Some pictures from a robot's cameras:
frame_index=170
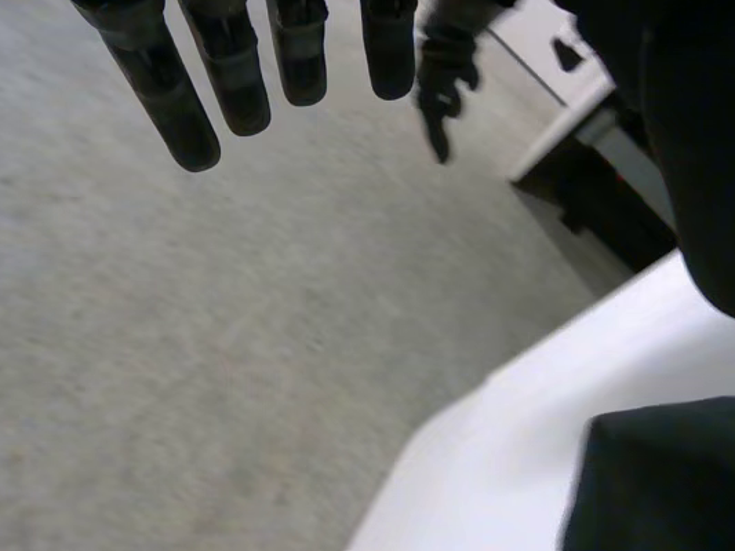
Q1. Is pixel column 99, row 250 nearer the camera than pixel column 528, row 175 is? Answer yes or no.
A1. yes

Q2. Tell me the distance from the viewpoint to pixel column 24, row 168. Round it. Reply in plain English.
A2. From the viewpoint of this photo, pixel column 24, row 168 is 29 inches away.

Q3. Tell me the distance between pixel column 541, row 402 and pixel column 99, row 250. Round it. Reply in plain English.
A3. Measured in 3D, the distance from pixel column 541, row 402 to pixel column 99, row 250 is 23 inches.

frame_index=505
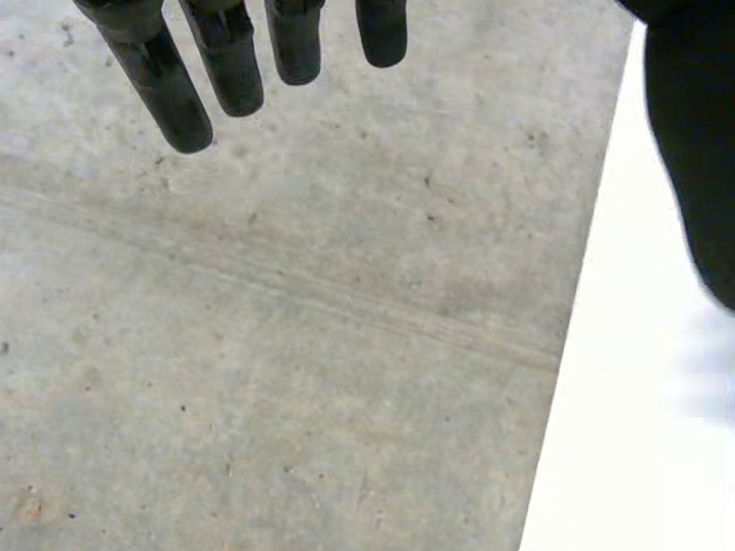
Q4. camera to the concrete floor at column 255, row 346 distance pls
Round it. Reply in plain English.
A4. The camera sees the concrete floor at column 255, row 346 at a depth of 20 inches.

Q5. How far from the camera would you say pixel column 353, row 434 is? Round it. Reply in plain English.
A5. Seen from the camera, pixel column 353, row 434 lies at a depth of 19 inches.

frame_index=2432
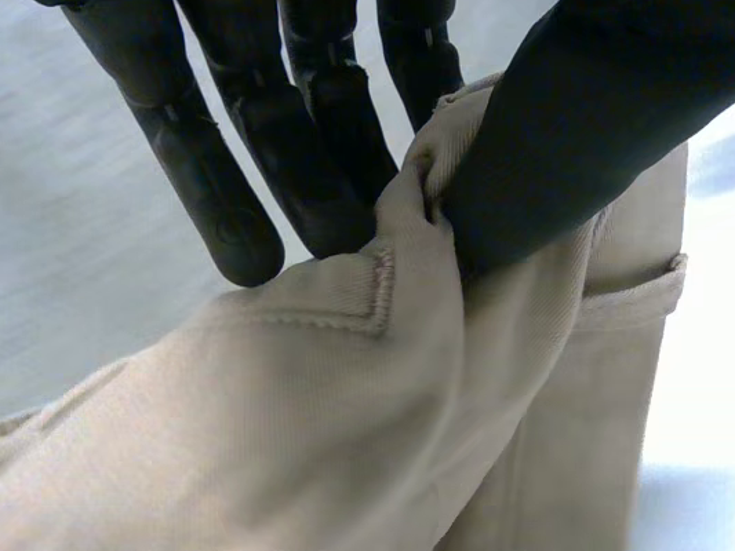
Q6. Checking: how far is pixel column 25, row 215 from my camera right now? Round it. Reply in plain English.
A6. As far as I can tell, pixel column 25, row 215 is 21 inches from the camera.

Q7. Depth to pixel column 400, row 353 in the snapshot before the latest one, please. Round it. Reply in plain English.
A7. The range from the camera to pixel column 400, row 353 in the snapshot before the latest one is 20 inches.

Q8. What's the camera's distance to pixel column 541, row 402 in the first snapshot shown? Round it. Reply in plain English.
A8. The distance between the camera and pixel column 541, row 402 in the first snapshot shown comes out to 21 inches.

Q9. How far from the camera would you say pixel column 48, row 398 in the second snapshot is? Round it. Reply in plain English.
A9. The camera is separated from pixel column 48, row 398 in the second snapshot by 19 inches.

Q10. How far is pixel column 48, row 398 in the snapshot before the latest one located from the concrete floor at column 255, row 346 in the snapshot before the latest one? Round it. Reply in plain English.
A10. Taking depth into account, pixel column 48, row 398 in the snapshot before the latest one and the concrete floor at column 255, row 346 in the snapshot before the latest one are 7 inches apart.

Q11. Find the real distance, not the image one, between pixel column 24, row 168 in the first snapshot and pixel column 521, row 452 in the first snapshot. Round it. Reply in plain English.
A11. Between pixel column 24, row 168 in the first snapshot and pixel column 521, row 452 in the first snapshot, the distance is 29 inches.

